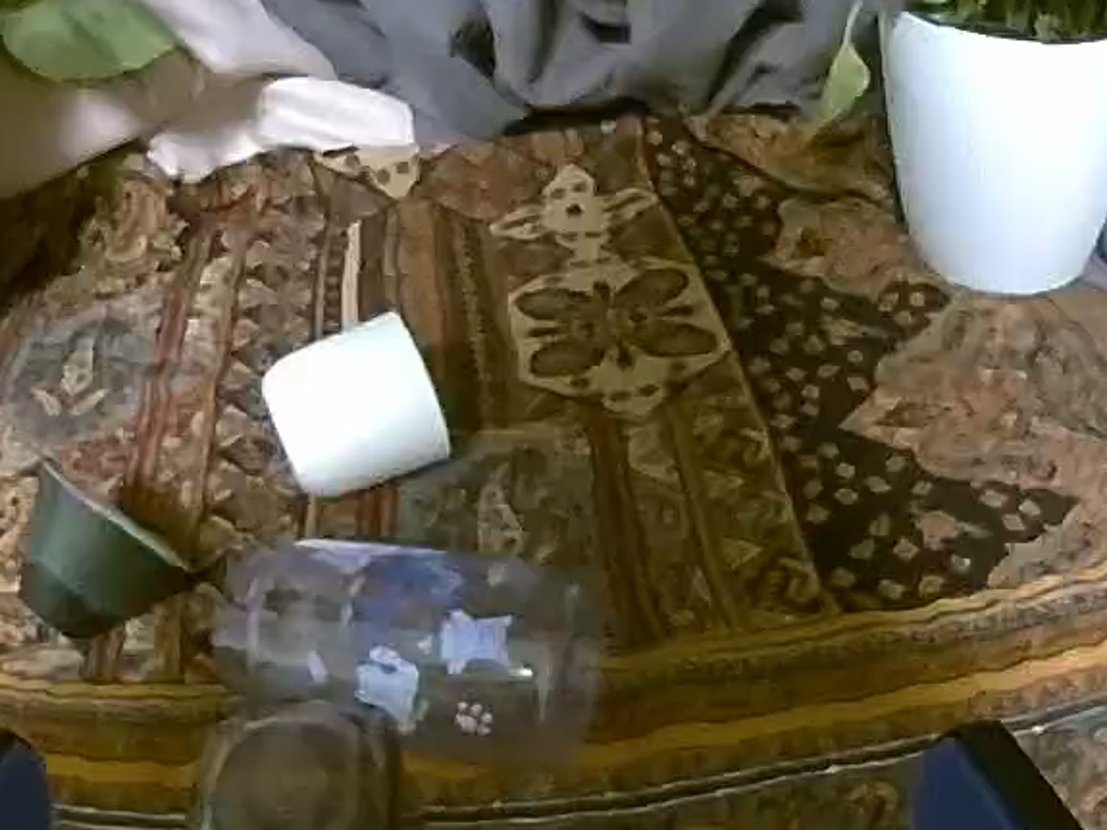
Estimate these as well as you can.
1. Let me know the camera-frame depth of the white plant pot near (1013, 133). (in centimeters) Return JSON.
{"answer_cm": 49.9}
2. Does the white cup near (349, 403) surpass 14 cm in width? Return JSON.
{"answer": false}
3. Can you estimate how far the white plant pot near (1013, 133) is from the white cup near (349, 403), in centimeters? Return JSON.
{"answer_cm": 32.6}
